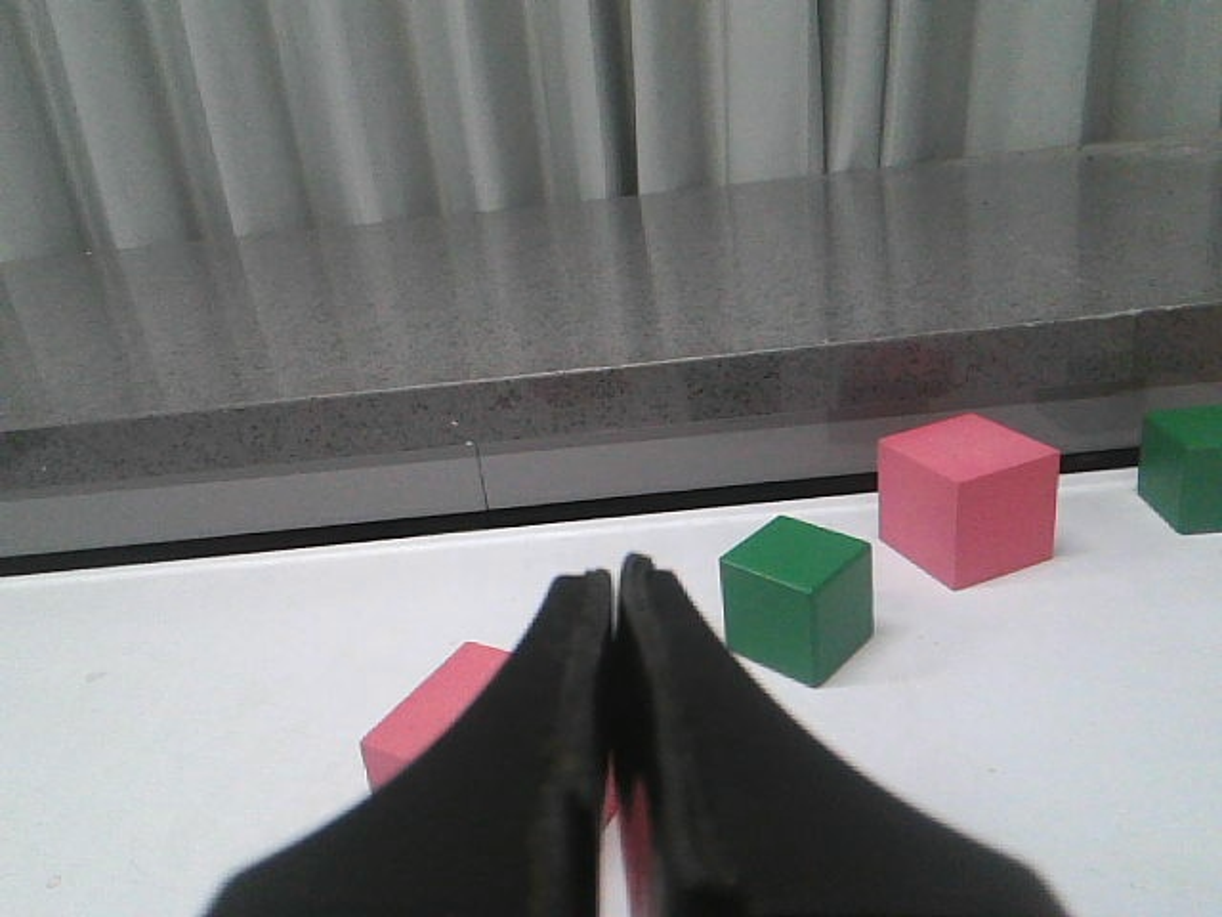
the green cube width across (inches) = 2.6
